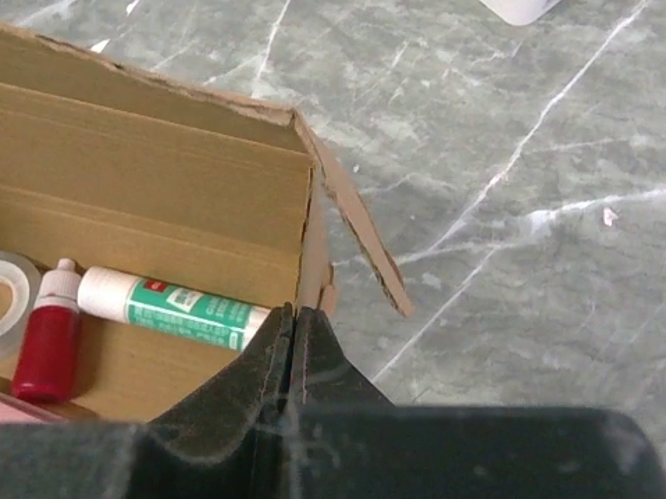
> What's the depth to the surface at (638, 184) in cm?
Approximately 27.5 centimeters.
> What is the distance between the camera and the surface at (438, 63) in cm?
Approximately 29.8 centimeters.
> How much distance separates the camera from the surface at (616, 491) in cm?
Approximately 3.1 centimeters.
> Say the depth of the surface at (453, 95). (in cm)
Approximately 29.2 centimeters.
> In this picture, how far from the camera is the surface at (453, 21) in cm?
Approximately 30.7 centimeters.
> Determine whether the surface at (620, 406) is positioned farther from the camera than the surface at (502, 164). Write 1 for yes and 0 for no.
0
> How far are the surface at (453, 95) and the surface at (502, 164) from each other in cm?
Approximately 4.3 centimeters.
